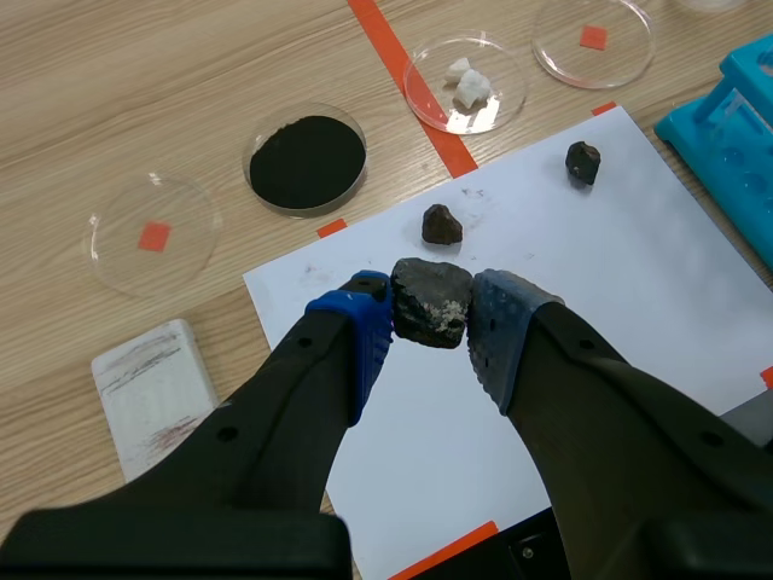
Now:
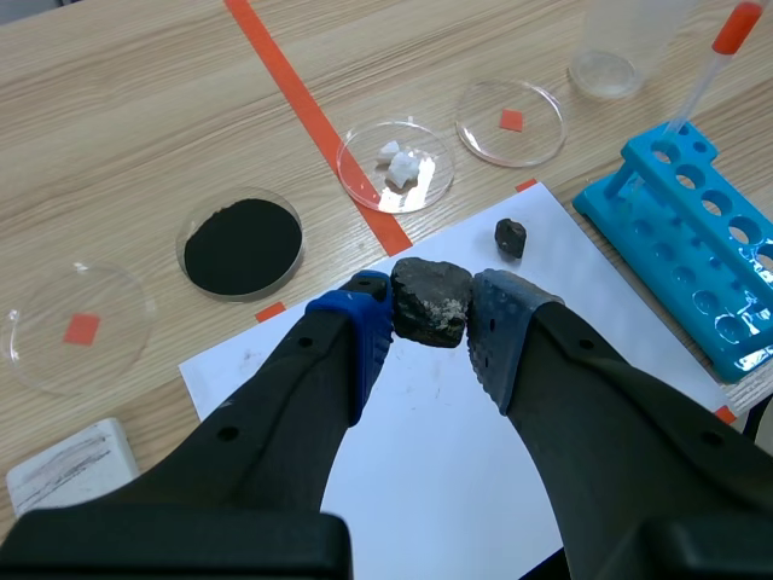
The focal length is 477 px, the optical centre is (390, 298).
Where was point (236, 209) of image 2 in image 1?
[300, 126]
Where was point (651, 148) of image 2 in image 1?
[758, 60]
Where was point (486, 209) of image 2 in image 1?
[558, 133]
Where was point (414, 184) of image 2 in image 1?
[484, 104]
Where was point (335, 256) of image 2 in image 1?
[398, 176]
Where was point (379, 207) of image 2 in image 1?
[446, 127]
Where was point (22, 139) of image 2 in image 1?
[98, 53]
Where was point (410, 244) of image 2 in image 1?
[475, 167]
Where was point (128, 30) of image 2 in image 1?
out of view
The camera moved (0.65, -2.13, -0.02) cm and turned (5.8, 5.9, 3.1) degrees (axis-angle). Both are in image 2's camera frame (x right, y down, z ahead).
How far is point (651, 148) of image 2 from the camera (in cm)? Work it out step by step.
In image 1: (758, 60)
Lens distortion: small
Without the rotation = (758, 60) rotated by (-5.8, -5.9, -3.1) degrees = (661, 115)
Disparity in y = 115 - 148 = -33 px
Pixels from centre = 115 - 298 = -183 px
Depth = (focal length * move down - pixels from centre * move ahead) / disparity = (477 * (-2.13) - (-183) * (-0.02)) / (-33) = (-1016.01 - 3.66) / (-33) = -1019.67 / (-33) = 30.9 cm
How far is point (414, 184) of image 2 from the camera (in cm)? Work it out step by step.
In image 1: (484, 104)
Lens distortion: small
Without the rotation = (484, 104) rotated by (-5.8, -5.9, -3.1) degrees = (423, 157)
Disparity in y = 157 - 184 = -27 px
Pixels from centre = 157 - 298 = -141 px
Depth = (focal length * move down - pixels from centre * move ahead) / disparity = (477 * (-2.13) - (-141) * (-0.02)) / (-27) = (-1016.01 - 2.82) / (-27) = -1018.83 / (-27) = 37.7 cm
